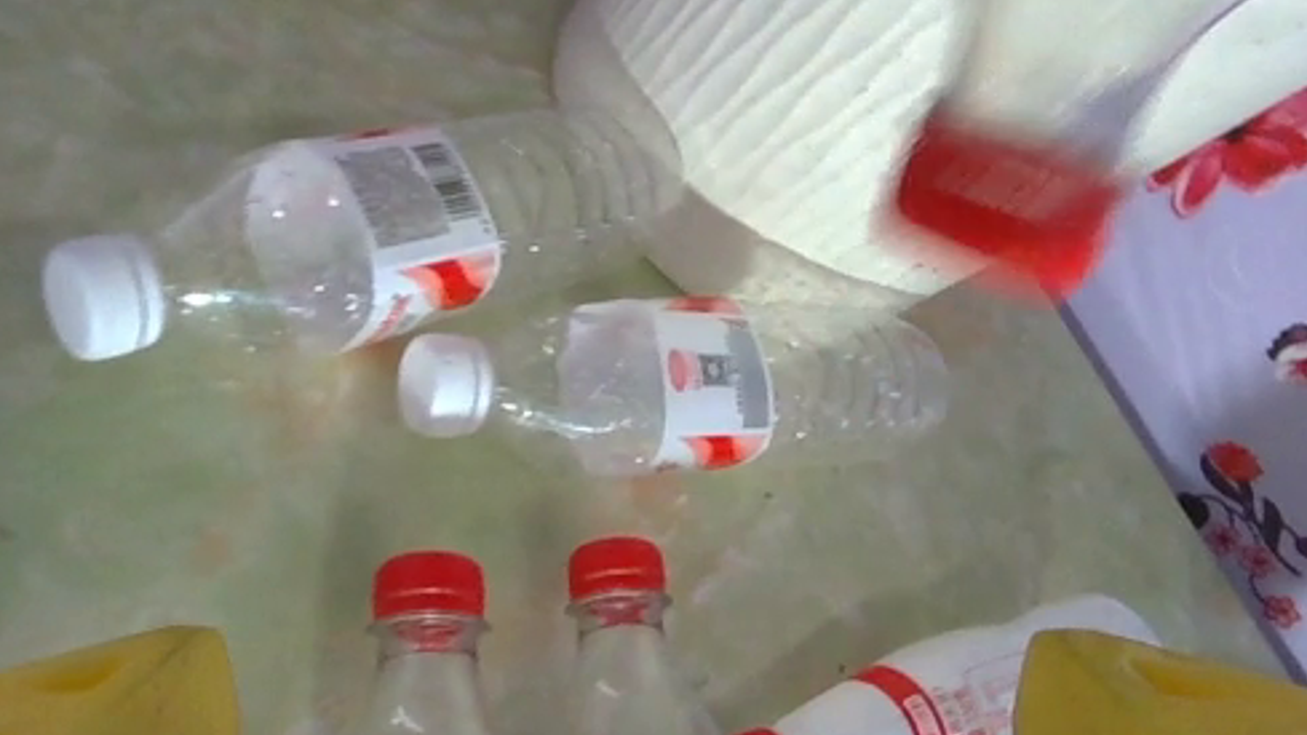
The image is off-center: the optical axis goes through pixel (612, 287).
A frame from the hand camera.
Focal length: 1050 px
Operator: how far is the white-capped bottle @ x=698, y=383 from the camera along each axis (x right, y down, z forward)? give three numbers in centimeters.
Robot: (2.9, 3.2, 35.0)
